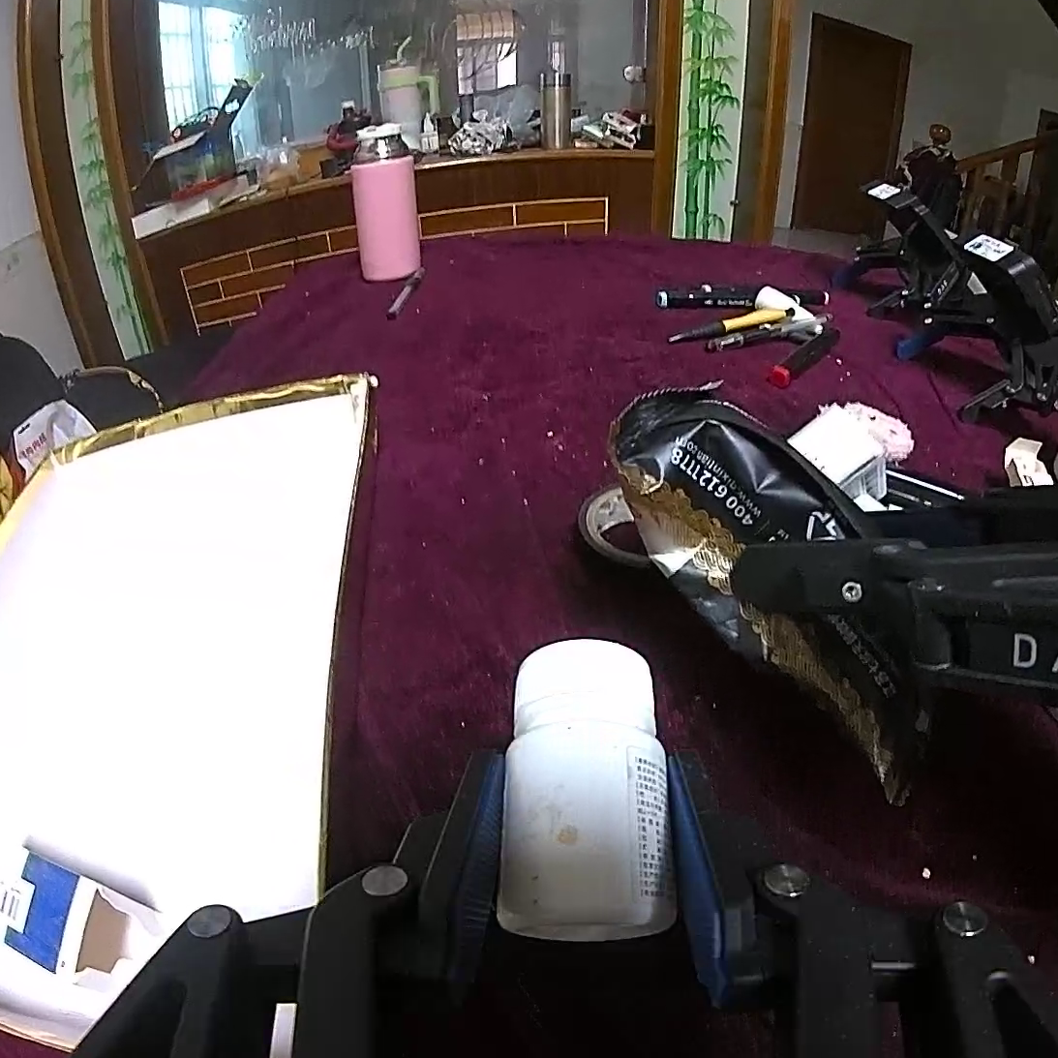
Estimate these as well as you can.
[request] Towing the white pill bottle at 583,794 and the pouch away from the lens together, is the white pill bottle at 583,794 the trailing one?
[reply] yes
[request] A puck slides from the pouch horizontally toward the left border of the image. Will it go over the image's central vertical line?
[reply] yes
